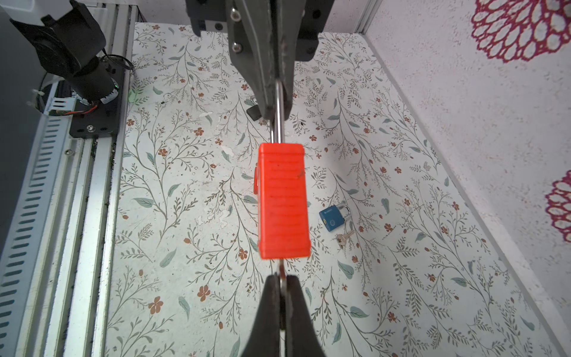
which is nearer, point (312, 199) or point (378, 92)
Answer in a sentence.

Of point (312, 199) and point (378, 92), the camera is closer to point (312, 199).

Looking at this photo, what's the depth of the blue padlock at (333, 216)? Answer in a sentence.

From the look of it, the blue padlock at (333, 216) is 14.8 inches from the camera.

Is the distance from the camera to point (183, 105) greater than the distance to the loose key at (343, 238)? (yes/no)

Yes

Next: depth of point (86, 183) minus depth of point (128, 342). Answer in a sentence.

Relative to point (128, 342), point (86, 183) is further back by 2.9 inches.

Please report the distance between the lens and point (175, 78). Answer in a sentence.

The range from the camera to point (175, 78) is 18.4 inches.

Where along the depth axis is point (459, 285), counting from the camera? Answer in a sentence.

The distance from the camera to point (459, 285) is 14.9 inches.

